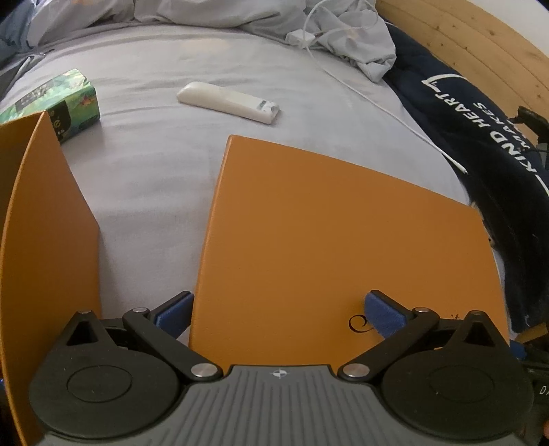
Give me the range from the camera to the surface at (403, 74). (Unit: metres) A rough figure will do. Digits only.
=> 0.45
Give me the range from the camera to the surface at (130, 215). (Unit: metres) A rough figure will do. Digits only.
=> 0.16
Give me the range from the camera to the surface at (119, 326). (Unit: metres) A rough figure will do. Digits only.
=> 0.08
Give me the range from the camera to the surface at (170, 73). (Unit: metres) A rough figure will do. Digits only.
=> 0.27
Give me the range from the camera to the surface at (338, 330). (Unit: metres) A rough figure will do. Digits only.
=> 0.12
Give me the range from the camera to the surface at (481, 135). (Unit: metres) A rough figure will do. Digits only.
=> 0.30
